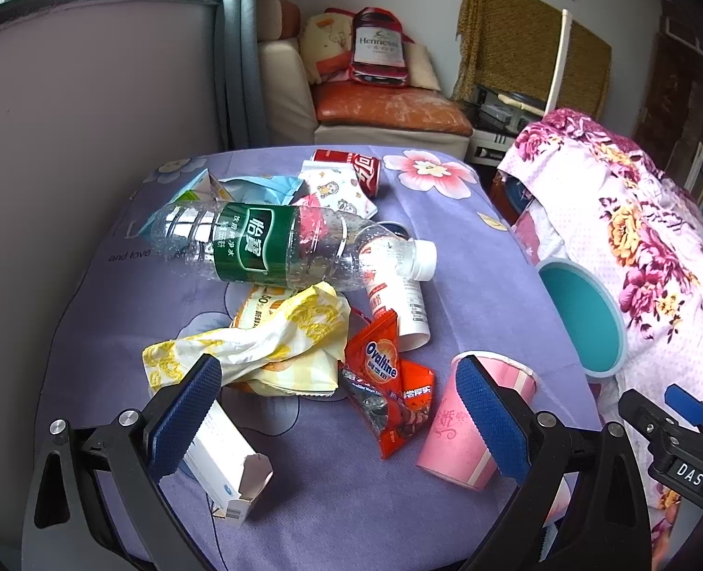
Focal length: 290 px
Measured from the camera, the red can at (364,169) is 35.2 cm away.
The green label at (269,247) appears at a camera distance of 19.1 cm.
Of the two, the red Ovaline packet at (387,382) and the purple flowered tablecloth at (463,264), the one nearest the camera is the red Ovaline packet.
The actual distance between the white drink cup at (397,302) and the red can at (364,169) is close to 20.5 cm.
